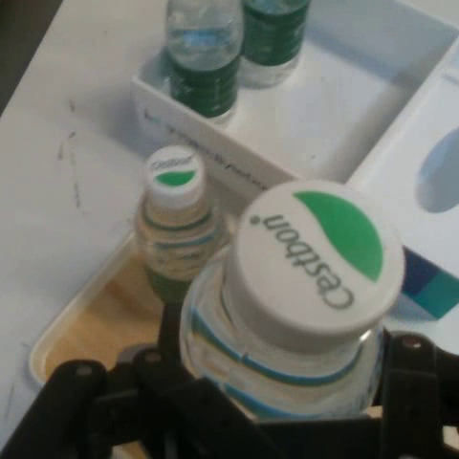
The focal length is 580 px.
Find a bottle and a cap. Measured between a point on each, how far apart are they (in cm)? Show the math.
Bottle: at (203, 28), depth ≈ 42.4 cm
Cap: at (175, 172), depth ≈ 31.0 cm
Offset across the image ≈ 11.9 cm
Depth offset = 42.4 - 31.0 = 11.4 cm
Total distance = √(offset across the image² + depth offset²) = √(11.9² + 11.4²) = 16.5 cm
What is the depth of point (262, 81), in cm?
55.5
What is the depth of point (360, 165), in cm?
44.4
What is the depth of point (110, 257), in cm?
49.0
